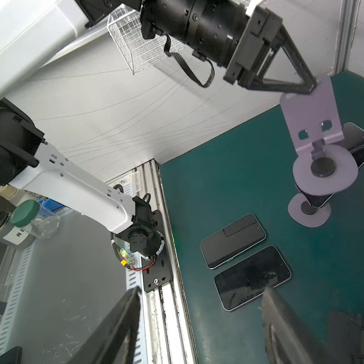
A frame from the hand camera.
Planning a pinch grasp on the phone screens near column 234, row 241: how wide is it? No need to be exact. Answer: approx. 7 centimetres
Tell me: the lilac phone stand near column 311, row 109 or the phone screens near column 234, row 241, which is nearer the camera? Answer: the lilac phone stand
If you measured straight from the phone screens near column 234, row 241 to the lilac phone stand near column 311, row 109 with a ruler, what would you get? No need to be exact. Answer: approx. 31 centimetres
